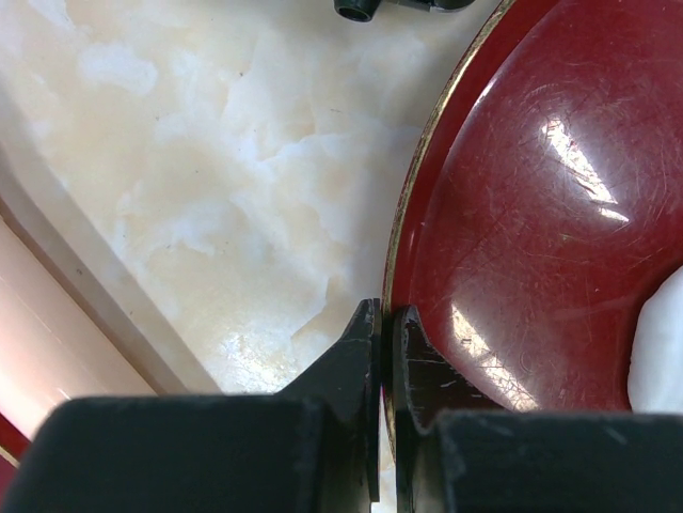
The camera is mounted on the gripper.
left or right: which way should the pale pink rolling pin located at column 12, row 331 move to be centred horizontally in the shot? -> right
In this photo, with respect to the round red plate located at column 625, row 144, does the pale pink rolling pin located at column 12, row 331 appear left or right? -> left
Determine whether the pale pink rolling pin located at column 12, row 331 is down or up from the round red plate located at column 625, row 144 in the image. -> down
